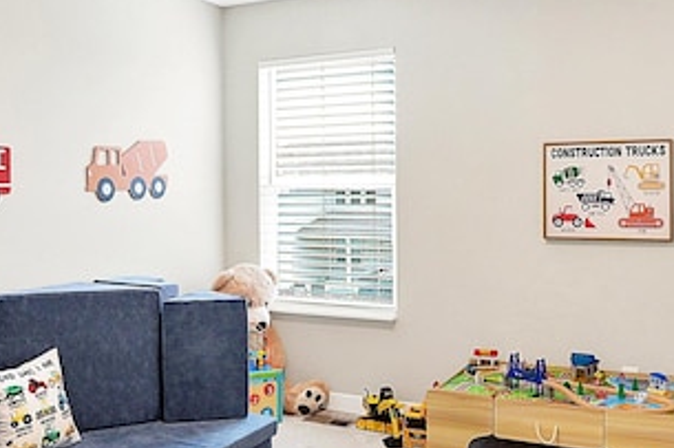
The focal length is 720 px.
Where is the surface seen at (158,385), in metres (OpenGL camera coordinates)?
(-0.88, -0.79, -3.59)

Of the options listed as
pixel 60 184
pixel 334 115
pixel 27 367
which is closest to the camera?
pixel 27 367

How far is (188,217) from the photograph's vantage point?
4652 mm

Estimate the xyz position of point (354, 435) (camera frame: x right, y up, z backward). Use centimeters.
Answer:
(10, -122, -419)

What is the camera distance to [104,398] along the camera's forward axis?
136 inches

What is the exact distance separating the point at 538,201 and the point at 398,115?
990 mm

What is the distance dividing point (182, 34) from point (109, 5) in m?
0.64

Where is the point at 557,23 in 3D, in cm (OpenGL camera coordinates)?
(120, 109, -389)

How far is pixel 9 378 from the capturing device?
3.07 m

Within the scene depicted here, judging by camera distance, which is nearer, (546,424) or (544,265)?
(546,424)

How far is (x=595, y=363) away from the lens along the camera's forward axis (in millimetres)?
3759

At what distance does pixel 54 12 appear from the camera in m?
3.63

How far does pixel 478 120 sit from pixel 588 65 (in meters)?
0.66

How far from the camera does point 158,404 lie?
141 inches

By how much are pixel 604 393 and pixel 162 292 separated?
2221mm

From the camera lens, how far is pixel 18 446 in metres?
2.97

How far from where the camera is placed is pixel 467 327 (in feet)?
13.8

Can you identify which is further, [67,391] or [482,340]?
[482,340]

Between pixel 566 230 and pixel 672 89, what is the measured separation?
0.89 m

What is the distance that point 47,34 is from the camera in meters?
3.61

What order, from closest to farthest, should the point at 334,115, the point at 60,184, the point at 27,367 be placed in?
the point at 27,367 < the point at 60,184 < the point at 334,115

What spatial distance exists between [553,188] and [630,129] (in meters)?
0.50
